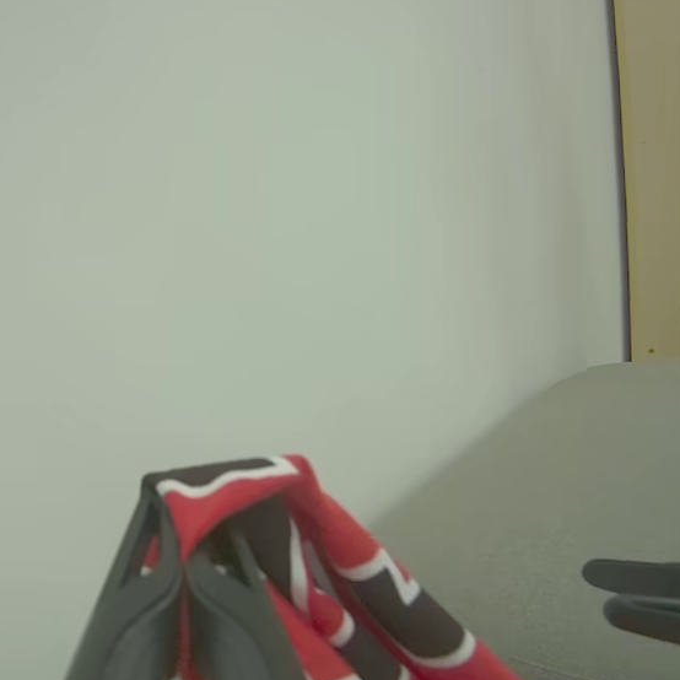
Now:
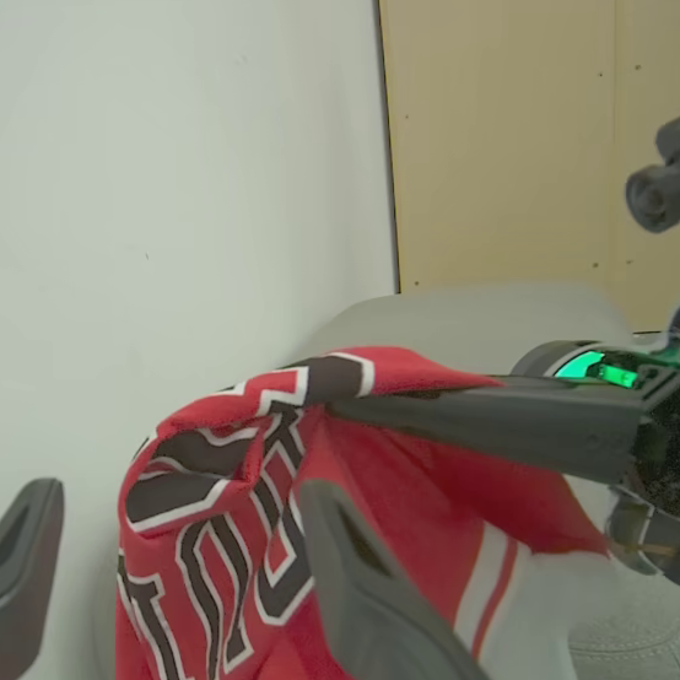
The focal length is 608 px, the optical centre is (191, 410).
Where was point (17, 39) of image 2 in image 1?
[279, 119]
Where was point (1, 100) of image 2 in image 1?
[263, 171]
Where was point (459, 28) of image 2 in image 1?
out of view
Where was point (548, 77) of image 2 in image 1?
out of view
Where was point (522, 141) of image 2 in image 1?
out of view
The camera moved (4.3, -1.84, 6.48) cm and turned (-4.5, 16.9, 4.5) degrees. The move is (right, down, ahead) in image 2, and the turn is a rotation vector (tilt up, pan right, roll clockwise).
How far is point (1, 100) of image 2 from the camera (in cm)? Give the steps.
Match in image 1: (263, 171)
Lens distortion: small
With the camera's turn undone = (263, 171) rotated by (4.5, -16.9, -4.5) degrees = (60, 112)
Parallax in x = 60 - 1 = 59 px
Pixels from centre = 60 - 191 = -131 px
Depth = (focal length · move right - pixels from centre · move ahead) / parallax = (608 · 4.3 - (-131) · 6.48) / 59 = (2614.4 - (-848.88)) / 59 = 3463.28 / 59 = 58.7 cm
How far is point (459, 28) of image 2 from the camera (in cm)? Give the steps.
Match in image 1: out of view, so can't triangulate
Depth by eye ≈ 118.4 cm
